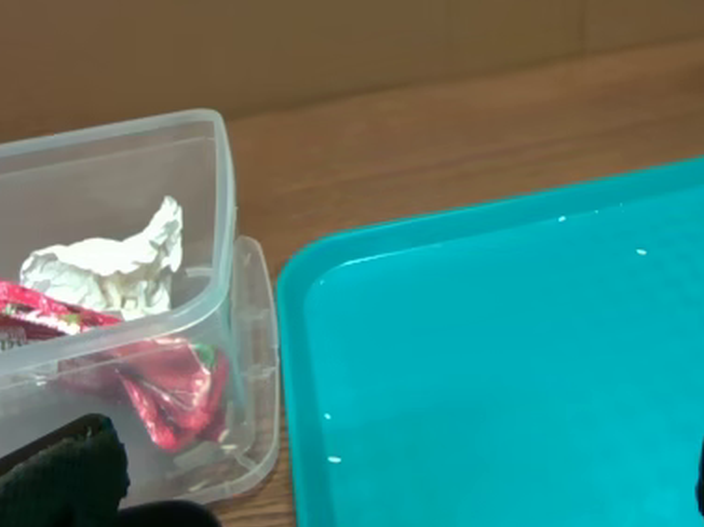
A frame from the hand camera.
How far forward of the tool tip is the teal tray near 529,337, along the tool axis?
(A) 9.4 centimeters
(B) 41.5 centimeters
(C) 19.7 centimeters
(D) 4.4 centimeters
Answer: (C) 19.7 centimeters
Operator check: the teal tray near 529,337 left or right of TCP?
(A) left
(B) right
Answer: (B) right
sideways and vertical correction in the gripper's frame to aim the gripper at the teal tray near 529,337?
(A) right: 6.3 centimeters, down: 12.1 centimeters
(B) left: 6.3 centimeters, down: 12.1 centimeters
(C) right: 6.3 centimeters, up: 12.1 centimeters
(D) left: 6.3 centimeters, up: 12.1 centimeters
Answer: (A) right: 6.3 centimeters, down: 12.1 centimeters
